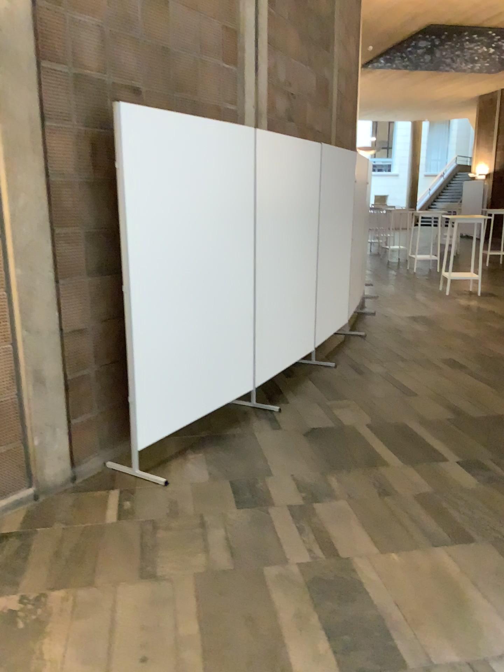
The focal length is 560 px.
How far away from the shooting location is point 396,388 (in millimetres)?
4465

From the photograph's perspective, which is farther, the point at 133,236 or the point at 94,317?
the point at 94,317

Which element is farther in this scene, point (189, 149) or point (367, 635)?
point (189, 149)

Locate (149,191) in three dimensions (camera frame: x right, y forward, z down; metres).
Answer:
(-0.54, 2.90, -0.74)

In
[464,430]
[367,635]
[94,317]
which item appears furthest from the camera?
[464,430]

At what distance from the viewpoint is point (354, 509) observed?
275 centimetres

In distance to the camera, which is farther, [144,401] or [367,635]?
[144,401]

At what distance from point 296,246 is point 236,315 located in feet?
3.50

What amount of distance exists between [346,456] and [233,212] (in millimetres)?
1679

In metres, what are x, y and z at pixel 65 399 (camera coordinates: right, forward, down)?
(-0.98, 2.92, 0.34)

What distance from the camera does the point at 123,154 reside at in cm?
275

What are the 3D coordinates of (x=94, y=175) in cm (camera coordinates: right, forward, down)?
(-83, 293, -83)

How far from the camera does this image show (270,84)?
4.36 m

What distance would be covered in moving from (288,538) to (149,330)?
4.27ft

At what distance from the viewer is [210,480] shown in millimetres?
3041

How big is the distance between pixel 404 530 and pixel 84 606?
1.42 m

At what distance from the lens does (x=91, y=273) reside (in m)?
3.00

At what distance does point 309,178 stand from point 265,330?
144 cm

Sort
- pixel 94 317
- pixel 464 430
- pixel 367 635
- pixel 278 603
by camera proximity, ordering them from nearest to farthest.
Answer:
pixel 367 635 < pixel 278 603 < pixel 94 317 < pixel 464 430

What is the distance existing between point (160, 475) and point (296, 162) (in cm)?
263

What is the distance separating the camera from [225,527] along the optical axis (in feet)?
8.53

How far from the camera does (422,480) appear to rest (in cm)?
304

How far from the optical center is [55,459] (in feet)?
9.53
